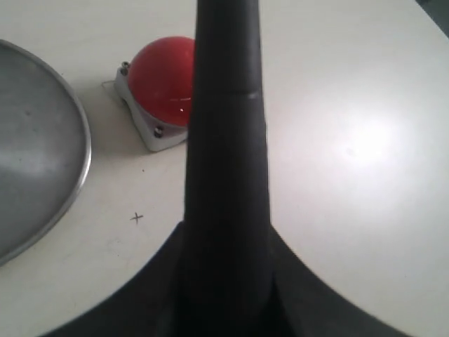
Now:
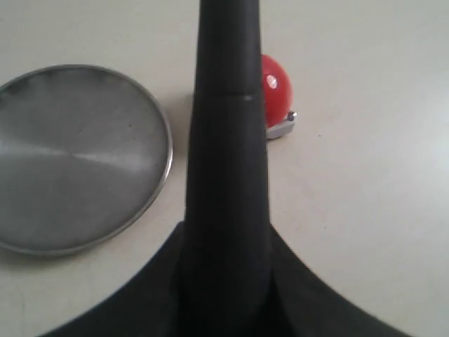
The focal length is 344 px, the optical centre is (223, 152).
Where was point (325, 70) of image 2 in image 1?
hidden
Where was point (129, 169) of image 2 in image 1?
[29, 170]
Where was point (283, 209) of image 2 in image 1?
hidden
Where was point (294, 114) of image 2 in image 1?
hidden
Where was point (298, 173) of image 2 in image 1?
hidden
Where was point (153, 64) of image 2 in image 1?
[57, 41]
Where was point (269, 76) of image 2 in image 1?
hidden
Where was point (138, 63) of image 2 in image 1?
[37, 36]
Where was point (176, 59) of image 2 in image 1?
[87, 38]
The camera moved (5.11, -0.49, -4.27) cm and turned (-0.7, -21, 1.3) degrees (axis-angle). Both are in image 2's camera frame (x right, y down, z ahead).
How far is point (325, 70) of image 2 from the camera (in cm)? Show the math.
In image 1: hidden, so can't triangulate
Depth ~ 41.9 cm
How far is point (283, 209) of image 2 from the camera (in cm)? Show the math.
In image 1: hidden, so can't triangulate
Depth ~ 34.0 cm
